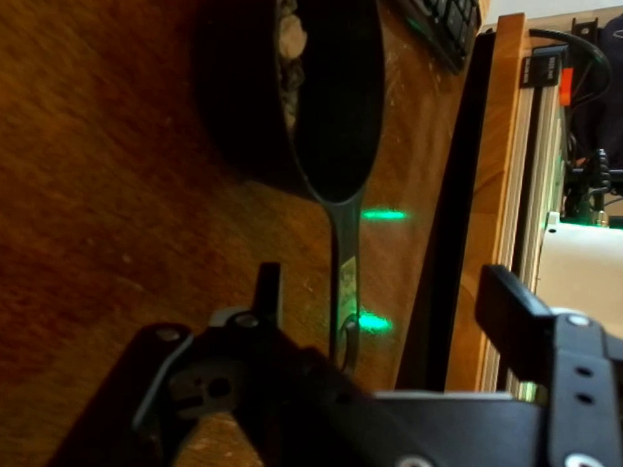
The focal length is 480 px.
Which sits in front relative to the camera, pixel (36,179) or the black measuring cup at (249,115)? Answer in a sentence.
Looking at pixel (36,179) and the black measuring cup at (249,115), what sits nearer the lens is pixel (36,179).

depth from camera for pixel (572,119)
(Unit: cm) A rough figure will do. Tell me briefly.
The camera is separated from pixel (572,119) by 75 centimetres.

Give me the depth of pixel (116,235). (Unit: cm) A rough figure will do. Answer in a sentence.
The estimated depth of pixel (116,235) from the camera is 14 centimetres.

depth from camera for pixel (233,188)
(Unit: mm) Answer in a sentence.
In this image, the depth of pixel (233,188) is roughly 180 millimetres.

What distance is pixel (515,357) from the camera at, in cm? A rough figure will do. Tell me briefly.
The distance from the camera to pixel (515,357) is 14 centimetres.

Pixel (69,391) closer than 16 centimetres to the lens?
yes

